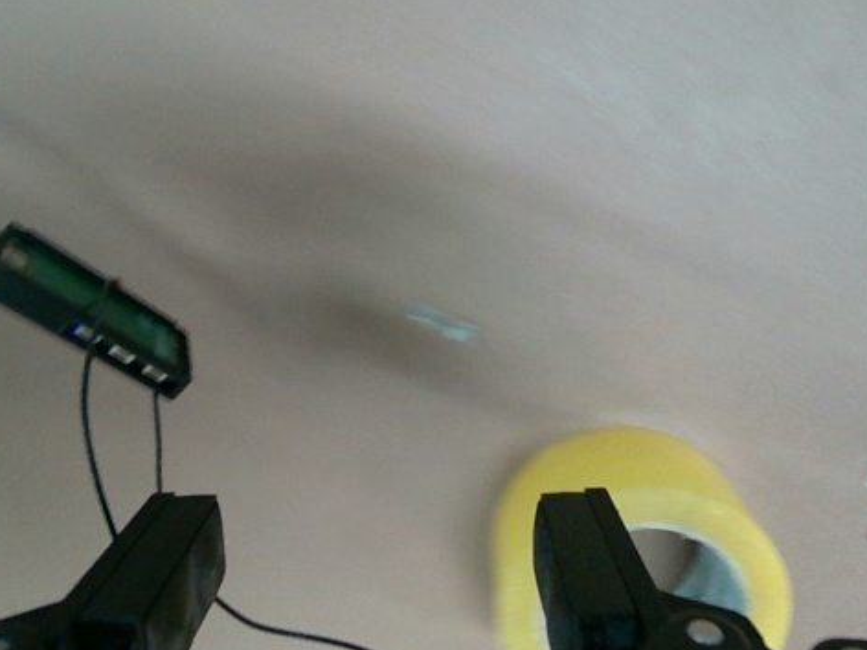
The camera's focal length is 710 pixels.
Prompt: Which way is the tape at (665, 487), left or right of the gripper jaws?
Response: It's right for the tape at (665, 487).

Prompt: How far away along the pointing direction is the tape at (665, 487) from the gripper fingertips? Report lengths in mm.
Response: 93 mm ahead.

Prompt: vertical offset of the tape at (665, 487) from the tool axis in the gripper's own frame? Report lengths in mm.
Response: It's 29 mm down.

